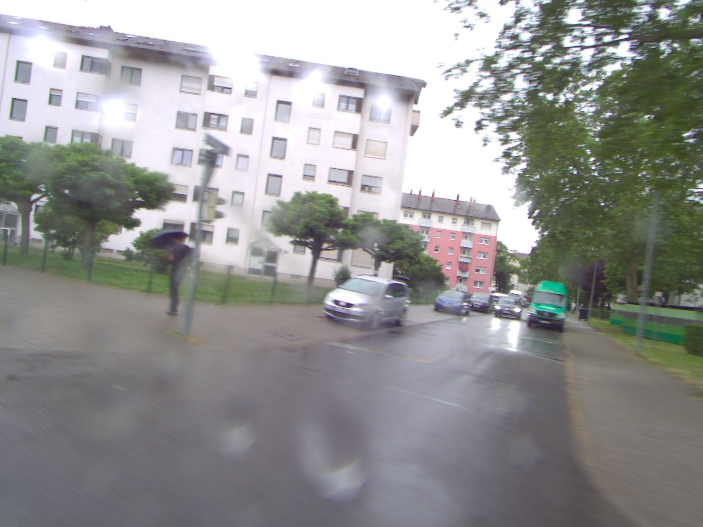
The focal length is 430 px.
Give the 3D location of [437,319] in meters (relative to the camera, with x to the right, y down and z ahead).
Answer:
(4.33, 2.70, 21.83)

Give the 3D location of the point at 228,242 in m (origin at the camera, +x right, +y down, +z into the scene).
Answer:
(-9.36, -1.55, 32.97)

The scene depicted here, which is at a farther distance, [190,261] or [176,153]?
[176,153]

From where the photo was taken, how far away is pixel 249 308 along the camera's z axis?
43.7 ft

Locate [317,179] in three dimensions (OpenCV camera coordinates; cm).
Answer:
(-264, -619, 3337)

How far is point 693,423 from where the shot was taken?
257 inches

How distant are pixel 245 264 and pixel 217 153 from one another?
25.3 m

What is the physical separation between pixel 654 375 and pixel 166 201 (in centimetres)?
1790

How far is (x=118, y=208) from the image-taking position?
674 inches

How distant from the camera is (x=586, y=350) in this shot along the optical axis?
16101mm

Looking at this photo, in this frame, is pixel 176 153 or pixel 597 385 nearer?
pixel 597 385

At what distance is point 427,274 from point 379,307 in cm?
2695

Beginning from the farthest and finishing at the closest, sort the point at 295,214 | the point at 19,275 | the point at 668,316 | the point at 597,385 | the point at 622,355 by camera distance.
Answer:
the point at 668,316 > the point at 295,214 > the point at 622,355 > the point at 19,275 > the point at 597,385

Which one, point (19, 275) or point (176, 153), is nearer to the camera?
point (19, 275)

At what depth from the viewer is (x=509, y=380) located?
849 cm

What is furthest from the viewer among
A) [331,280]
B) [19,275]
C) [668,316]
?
[331,280]

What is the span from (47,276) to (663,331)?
32.1 m

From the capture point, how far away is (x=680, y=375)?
450 inches

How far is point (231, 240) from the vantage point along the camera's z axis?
109 ft

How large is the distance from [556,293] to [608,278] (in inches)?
1582

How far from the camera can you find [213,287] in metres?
17.3

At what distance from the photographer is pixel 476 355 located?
11352 millimetres

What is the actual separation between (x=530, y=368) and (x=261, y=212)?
2589 cm
